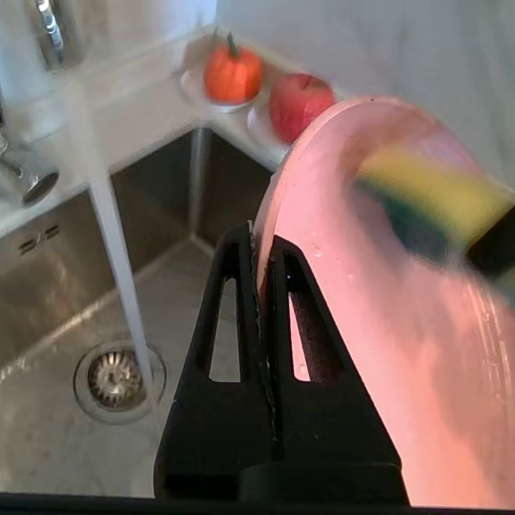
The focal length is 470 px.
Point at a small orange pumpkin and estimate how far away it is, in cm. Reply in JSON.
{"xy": [232, 77], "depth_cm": 58.5}
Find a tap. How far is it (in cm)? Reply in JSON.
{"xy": [16, 177], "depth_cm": 40.4}
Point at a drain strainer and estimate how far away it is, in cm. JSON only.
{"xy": [109, 383], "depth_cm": 62.9}
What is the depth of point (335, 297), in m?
0.176
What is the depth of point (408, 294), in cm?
20.1
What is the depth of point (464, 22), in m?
0.446
